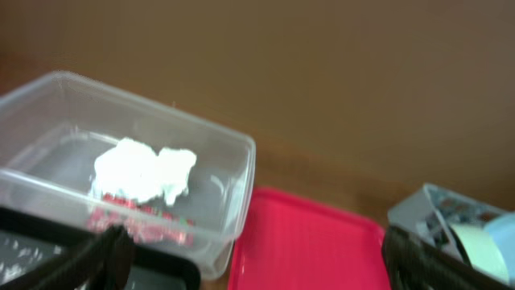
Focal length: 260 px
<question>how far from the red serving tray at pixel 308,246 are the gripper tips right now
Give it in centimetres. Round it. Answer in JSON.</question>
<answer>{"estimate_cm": 37}</answer>
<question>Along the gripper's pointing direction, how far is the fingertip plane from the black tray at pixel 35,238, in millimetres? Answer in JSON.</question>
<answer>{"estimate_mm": 153}</answer>
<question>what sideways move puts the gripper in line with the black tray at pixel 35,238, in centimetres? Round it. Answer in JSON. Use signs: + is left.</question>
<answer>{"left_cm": 26}</answer>
